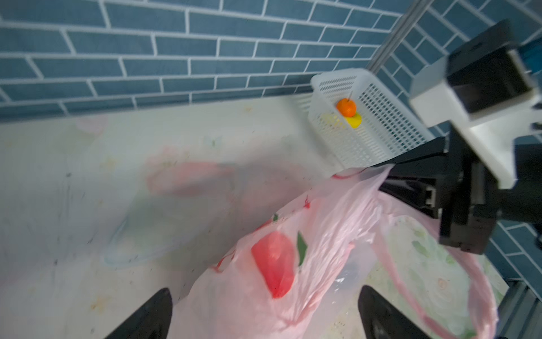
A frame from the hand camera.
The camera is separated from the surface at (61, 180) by 31.2 centimetres.
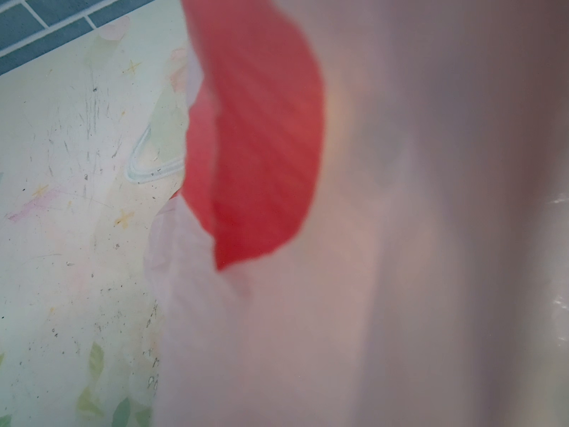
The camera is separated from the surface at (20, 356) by 21.5 centimetres.
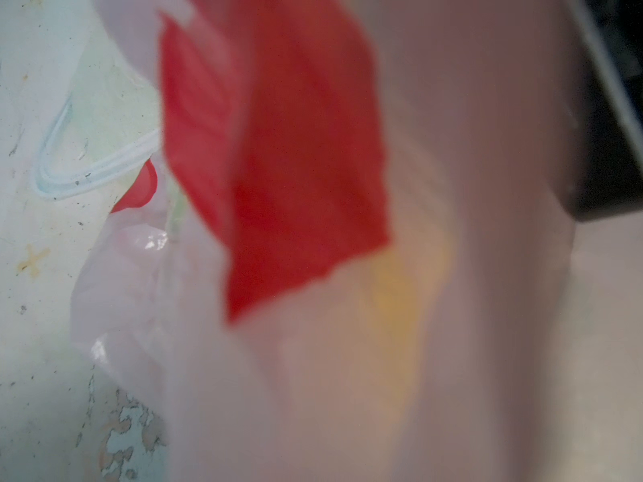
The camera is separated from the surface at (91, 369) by 16.2 centimetres.
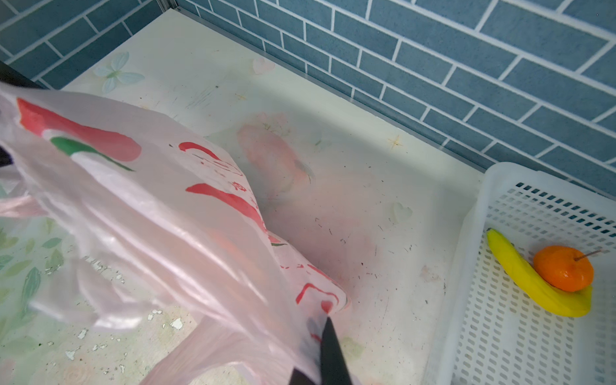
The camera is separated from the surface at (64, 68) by 53.3 centimetres.
